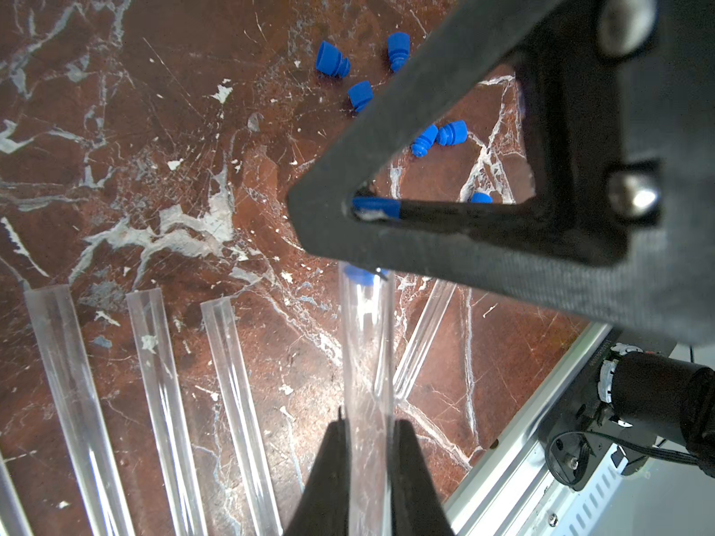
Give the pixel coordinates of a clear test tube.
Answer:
(367, 353)

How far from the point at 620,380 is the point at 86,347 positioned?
15.38 inches

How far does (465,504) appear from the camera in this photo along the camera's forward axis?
23.6 centimetres

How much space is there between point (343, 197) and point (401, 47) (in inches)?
7.86

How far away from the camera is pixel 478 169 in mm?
245

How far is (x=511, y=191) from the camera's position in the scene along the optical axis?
25.5 centimetres

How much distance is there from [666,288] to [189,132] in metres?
0.214

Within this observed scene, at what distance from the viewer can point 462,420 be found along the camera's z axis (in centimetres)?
23.6

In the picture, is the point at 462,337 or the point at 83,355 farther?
the point at 462,337

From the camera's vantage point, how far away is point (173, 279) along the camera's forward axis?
177 millimetres

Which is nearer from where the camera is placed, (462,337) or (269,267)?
(269,267)

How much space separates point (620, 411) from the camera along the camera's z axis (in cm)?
25.8

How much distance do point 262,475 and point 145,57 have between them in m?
0.239

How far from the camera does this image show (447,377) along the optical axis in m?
0.233

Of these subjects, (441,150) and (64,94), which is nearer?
(64,94)

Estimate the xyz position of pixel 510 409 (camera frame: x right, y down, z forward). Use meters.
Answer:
(0.131, 0.113, 0.252)

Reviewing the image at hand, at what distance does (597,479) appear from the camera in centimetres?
27.9

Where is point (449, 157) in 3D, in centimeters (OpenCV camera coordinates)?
(7.4, -8.2, 23.6)
